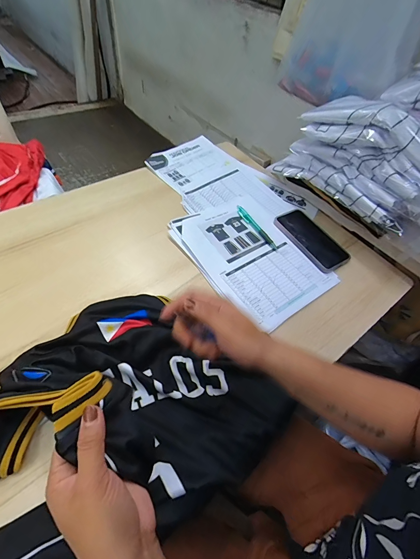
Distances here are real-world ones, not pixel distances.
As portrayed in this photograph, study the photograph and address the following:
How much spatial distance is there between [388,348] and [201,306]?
787mm

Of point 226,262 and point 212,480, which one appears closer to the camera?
point 212,480

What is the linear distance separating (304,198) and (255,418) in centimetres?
51.8

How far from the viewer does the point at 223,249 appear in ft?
1.882

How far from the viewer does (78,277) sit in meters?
0.504

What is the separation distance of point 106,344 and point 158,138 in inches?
88.65

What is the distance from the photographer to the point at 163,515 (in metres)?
0.316

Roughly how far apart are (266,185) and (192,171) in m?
0.188

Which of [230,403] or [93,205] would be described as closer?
[230,403]

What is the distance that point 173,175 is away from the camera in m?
0.703

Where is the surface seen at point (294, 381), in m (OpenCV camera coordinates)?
(0.096, 0.116, 0.328)

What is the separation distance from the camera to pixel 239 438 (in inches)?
15.07

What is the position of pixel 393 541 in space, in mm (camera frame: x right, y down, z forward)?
(135, 194, 213)

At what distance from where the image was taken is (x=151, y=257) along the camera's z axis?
552 millimetres

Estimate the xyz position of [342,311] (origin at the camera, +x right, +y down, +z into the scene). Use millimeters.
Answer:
(243, 59, 530)

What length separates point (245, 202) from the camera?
66.7cm

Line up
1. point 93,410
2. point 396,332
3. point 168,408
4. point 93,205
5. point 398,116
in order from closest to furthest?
point 93,410 → point 168,408 → point 398,116 → point 93,205 → point 396,332

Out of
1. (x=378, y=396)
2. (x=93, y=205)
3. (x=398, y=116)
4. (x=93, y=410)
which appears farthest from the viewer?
(x=93, y=205)

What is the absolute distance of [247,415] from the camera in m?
0.403

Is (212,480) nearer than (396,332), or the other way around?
(212,480)

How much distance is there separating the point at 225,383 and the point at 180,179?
0.493 metres

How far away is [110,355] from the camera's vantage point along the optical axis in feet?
1.344

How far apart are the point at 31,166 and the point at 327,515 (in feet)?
3.053
